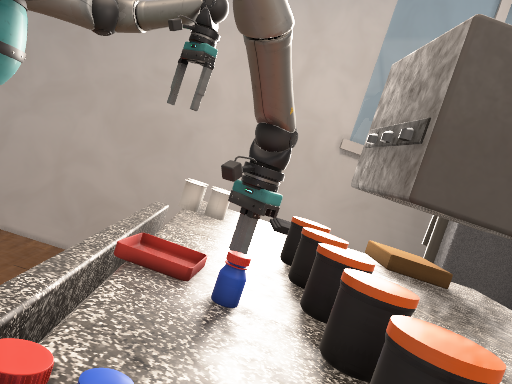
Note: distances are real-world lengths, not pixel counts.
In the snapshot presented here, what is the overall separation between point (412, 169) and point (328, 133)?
84.00 inches

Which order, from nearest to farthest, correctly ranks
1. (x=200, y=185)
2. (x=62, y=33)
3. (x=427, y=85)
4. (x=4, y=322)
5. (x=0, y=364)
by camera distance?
(x=0, y=364) < (x=4, y=322) < (x=427, y=85) < (x=200, y=185) < (x=62, y=33)

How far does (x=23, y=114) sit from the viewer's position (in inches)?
125.65

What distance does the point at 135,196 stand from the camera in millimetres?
3262

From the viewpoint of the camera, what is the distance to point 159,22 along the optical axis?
109.4 centimetres

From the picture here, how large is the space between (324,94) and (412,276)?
187.0 cm

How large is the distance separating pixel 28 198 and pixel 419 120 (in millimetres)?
2841

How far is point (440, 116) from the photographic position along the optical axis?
1126 millimetres

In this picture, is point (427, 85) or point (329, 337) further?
point (427, 85)

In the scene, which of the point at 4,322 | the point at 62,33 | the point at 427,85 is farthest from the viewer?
the point at 62,33

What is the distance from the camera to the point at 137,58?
10.479ft

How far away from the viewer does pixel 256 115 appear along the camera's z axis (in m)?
0.728

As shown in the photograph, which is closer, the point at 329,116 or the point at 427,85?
the point at 427,85

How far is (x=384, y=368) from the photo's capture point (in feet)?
1.354

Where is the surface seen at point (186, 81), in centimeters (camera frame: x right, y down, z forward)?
(-47.8, -76.0, 321.8)

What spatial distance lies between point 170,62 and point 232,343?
9.545ft

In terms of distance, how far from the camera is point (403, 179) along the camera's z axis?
1221mm

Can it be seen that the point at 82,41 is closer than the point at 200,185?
No

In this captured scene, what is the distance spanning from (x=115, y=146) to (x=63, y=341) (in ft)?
9.665

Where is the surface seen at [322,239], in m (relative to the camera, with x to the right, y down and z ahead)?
(0.133, 0.095, 0.940)

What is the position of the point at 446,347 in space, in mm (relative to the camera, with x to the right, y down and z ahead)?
(158, 129, 388)

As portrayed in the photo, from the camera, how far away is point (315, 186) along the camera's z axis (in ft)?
10.851

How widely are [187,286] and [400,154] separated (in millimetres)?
817
